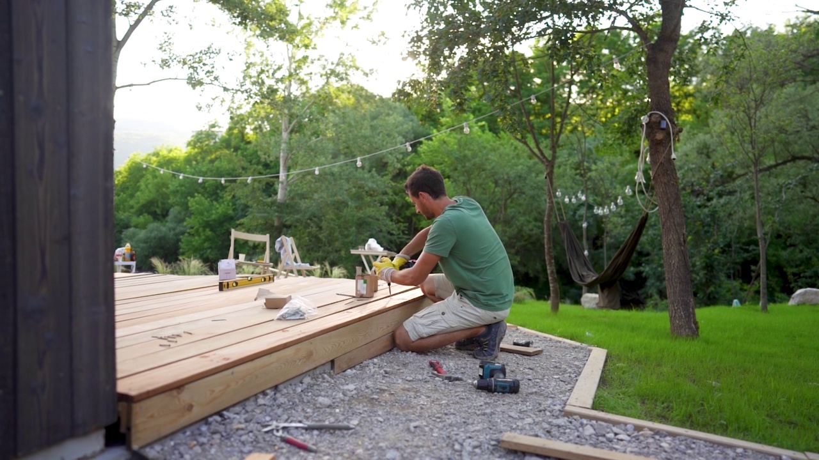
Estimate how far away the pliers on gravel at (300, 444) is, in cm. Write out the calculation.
Opposite edges: (265, 427), (352, 429)
True size ≈ 31.6 cm
Size in pixels = √((352 - 265)² + (429 - 427)²) = 87 px
Focal length ≈ 610 px
Depth = focal length · true size / size in pixels = 610 · 31.6 / 87 = 221.6 cm
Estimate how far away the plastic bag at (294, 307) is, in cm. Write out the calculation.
Opposite edges: (277, 314), (317, 311)
True size ≈ 21.0 cm
Size in pixels = √((317 - 277)² + (314 - 311)²) = 40 px
Depth = focal length · true size / size in pixels = 610 · 21.0 / 40 = 320.2 cm
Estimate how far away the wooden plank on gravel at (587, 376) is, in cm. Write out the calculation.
Opposite edges: (596, 347), (578, 407)
True size ≈ 32.1 cm
Size in pixels = √((596 - 578)² + (407 - 347)²) = 63 px
Depth = focal length · true size / size in pixels = 610 · 32.1 / 63 = 310.8 cm
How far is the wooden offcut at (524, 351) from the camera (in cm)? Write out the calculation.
Opposite edges: (500, 348), (541, 352)
True size ≈ 26.9 cm
Size in pixels = √((541 - 500)² + (352 - 348)²) = 41 px
Depth = focal length · true size / size in pixels = 610 · 26.9 / 41 = 400.2 cm
